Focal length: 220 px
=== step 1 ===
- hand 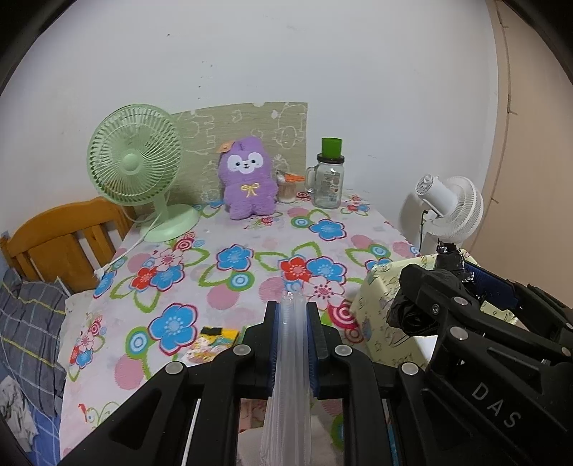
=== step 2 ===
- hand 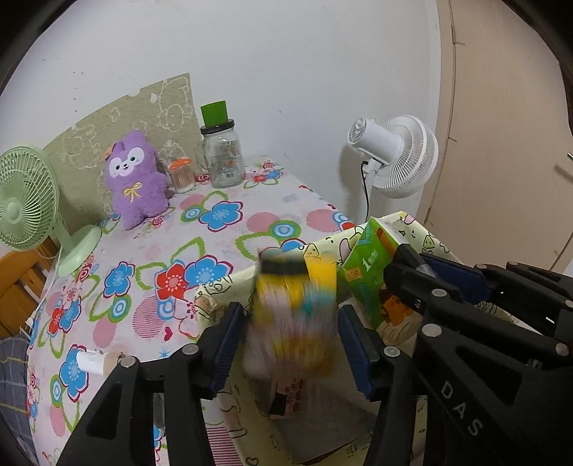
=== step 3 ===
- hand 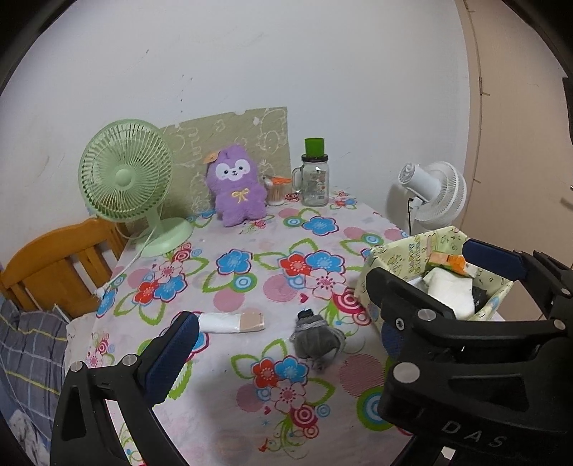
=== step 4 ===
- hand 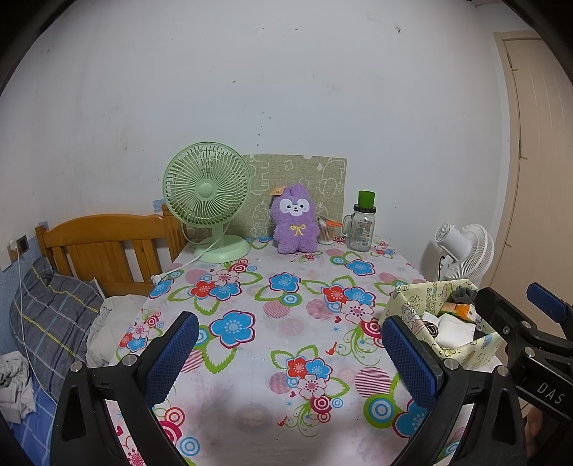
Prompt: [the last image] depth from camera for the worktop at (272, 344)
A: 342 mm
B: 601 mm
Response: A

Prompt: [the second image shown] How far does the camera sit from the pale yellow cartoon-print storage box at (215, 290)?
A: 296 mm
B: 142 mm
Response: B

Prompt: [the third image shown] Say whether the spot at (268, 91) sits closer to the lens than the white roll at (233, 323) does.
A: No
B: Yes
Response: A

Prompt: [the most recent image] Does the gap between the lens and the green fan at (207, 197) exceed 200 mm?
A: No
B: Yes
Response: B

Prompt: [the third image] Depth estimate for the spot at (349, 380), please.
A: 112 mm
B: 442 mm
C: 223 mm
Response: C

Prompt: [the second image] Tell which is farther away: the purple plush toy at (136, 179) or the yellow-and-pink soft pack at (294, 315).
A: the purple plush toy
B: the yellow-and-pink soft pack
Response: A

